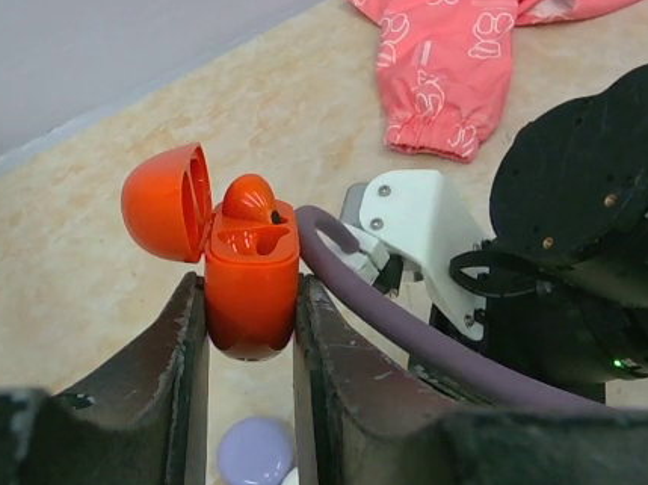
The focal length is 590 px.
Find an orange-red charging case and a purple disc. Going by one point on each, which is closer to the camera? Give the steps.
Orange-red charging case: at (246, 239), depth ≈ 12.5 cm
Purple disc: at (256, 446), depth ≈ 37.0 cm
Compare the depths: 12.5 < 37.0
Closer to the camera: orange-red charging case
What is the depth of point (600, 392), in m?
0.259
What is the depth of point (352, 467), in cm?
6.2
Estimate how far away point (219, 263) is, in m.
0.118
